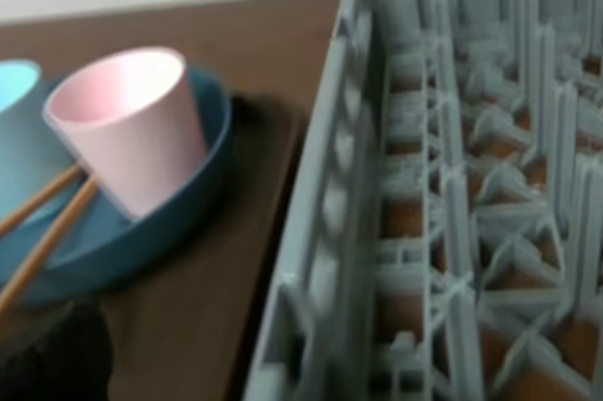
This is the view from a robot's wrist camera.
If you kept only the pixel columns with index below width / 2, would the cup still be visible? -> yes
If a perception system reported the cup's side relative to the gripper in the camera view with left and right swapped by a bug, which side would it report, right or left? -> right
